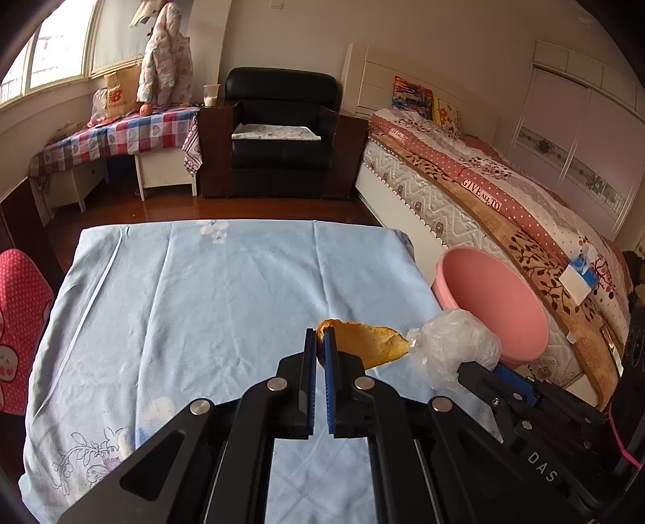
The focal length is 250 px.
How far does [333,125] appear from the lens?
121.3cm

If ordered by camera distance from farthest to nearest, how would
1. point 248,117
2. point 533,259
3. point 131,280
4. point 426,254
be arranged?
point 248,117 > point 426,254 > point 533,259 > point 131,280

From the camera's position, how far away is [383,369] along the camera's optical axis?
23.1cm

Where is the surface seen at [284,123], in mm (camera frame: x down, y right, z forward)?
(-1006, -245, 1434)

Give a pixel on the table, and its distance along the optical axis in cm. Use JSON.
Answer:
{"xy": [202, 290], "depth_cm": 26.1}

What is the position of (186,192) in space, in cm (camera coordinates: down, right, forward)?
(-51.6, -84.5, 134.3)

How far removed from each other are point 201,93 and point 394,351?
6.331ft

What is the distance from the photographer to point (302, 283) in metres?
0.296

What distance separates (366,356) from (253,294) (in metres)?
0.167

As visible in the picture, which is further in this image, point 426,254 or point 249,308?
point 426,254

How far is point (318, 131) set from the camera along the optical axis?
1.464 metres

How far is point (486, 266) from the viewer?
0.378 metres

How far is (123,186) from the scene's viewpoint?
52.04 inches

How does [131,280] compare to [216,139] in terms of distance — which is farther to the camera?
[216,139]

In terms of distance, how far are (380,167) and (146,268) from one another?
120.6cm

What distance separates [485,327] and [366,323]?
14.5 cm

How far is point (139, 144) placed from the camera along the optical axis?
946 millimetres

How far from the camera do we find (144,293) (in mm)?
238
